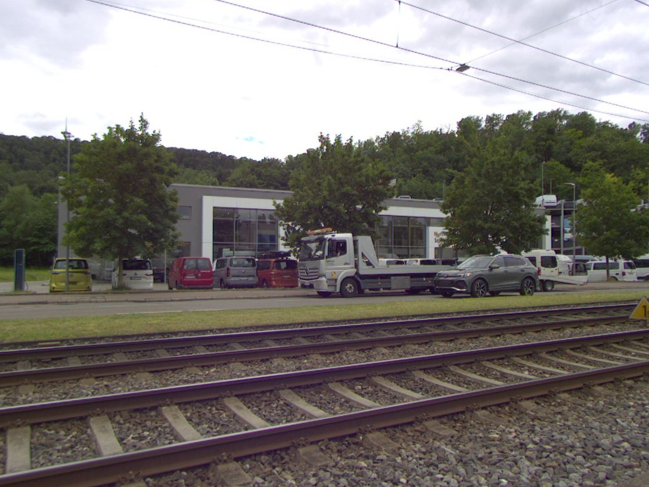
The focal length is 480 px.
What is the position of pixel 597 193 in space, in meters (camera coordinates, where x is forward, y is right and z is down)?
(38.18, 20.08, -3.58)

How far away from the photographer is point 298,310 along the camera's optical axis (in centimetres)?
1079

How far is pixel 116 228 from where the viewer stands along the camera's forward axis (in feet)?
71.2

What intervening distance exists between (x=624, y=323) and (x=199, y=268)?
19052 mm

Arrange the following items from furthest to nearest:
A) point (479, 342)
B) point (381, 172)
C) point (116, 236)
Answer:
1. point (381, 172)
2. point (116, 236)
3. point (479, 342)

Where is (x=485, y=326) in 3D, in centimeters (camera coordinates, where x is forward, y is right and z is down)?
(991, 313, 157)

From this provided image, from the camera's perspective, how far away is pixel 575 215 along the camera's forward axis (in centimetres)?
3941

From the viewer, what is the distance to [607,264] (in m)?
42.4

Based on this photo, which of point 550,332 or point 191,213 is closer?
point 550,332

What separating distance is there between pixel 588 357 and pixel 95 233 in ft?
58.2

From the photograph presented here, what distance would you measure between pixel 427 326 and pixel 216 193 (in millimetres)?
29496

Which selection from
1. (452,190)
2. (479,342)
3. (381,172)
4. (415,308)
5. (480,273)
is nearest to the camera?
(479,342)

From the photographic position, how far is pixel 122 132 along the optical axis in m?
20.5

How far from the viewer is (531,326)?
10.6 meters

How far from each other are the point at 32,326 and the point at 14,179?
80552 millimetres

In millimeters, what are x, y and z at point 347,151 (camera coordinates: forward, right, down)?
(25763, 1133, -4633)

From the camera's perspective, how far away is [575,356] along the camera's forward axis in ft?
24.6

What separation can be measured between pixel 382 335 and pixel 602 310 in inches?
338

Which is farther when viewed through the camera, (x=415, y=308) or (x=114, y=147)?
(x=114, y=147)

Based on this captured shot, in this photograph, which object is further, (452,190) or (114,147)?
(452,190)

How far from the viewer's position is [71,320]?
27.0ft

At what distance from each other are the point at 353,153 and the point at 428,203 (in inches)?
872

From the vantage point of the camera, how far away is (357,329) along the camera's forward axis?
31.3ft
